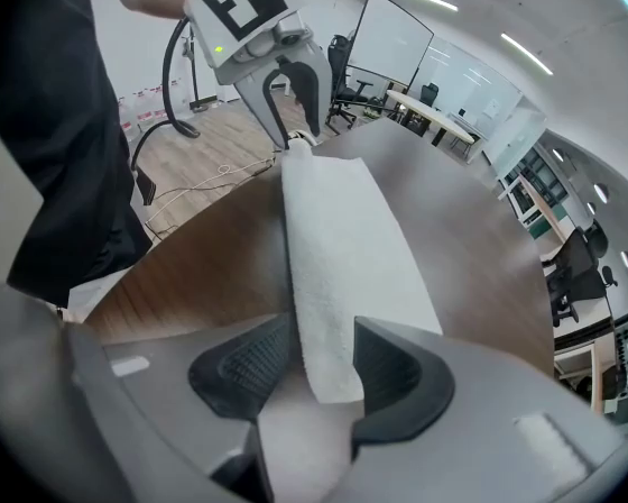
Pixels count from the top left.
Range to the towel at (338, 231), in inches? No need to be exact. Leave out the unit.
7
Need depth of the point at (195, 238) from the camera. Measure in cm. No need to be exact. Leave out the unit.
15
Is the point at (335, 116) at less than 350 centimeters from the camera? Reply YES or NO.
YES.
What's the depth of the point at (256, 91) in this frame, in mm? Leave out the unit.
126
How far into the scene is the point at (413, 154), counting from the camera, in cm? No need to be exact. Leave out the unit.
36
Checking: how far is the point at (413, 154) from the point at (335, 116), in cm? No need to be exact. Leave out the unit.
257
